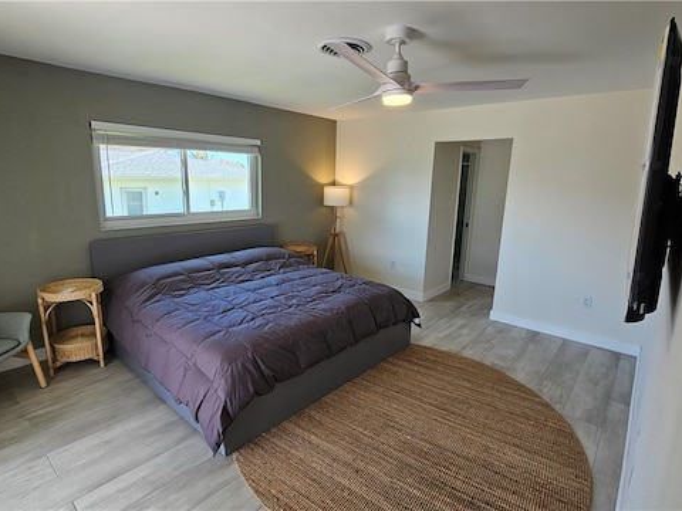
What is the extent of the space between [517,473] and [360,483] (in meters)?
0.88

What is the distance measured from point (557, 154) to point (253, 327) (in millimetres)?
3344

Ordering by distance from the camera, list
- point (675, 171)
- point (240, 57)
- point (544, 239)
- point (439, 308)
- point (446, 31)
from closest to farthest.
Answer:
point (446, 31), point (240, 57), point (675, 171), point (544, 239), point (439, 308)

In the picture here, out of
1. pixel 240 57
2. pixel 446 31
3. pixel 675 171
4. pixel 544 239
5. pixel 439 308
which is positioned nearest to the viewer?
pixel 446 31

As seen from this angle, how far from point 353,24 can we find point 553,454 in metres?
2.70

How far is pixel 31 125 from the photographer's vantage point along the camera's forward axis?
2880 mm

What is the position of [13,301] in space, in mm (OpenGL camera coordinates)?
(-2591, -365, -2949)

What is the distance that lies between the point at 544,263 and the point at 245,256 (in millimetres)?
3151

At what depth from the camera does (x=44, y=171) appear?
9.81 feet

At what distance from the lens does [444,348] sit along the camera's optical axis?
11.9 feet

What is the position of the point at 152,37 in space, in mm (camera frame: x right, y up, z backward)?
(-1160, 1341, -2308)

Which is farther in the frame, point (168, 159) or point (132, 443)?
point (168, 159)

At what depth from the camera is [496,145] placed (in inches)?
219

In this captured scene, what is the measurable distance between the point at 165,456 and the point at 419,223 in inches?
146

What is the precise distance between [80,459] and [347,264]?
13.3ft

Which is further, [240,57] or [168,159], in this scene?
[168,159]

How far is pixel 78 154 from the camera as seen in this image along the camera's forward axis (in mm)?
3156

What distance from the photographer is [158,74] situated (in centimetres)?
316

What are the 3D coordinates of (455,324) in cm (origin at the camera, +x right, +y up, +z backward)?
(127, -77, -425)

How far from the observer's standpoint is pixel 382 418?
2.54 metres

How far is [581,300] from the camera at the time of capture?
3822 millimetres

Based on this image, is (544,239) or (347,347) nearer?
(347,347)

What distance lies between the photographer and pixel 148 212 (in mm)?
3731
